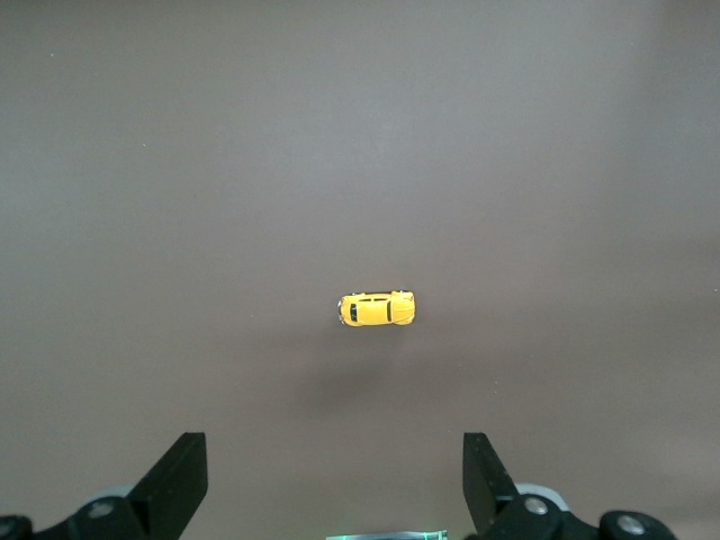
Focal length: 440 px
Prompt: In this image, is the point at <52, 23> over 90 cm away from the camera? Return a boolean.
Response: false

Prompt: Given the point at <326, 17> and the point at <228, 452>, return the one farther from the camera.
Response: the point at <228, 452>

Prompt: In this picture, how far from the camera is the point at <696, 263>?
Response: 62 cm

